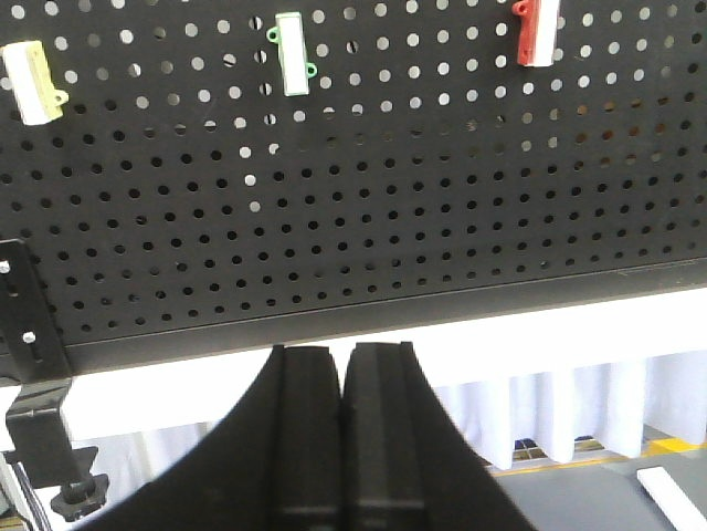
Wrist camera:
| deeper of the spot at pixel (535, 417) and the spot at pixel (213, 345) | the spot at pixel (535, 417) |
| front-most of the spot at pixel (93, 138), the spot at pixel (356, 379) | the spot at pixel (356, 379) |
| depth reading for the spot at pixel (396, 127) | 12.1 inches |
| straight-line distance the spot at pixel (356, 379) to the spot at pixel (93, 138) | 10.0 inches |
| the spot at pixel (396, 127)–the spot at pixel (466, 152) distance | 1.8 inches |
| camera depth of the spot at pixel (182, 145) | 11.8 inches |
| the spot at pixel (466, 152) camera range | 12.5 inches |
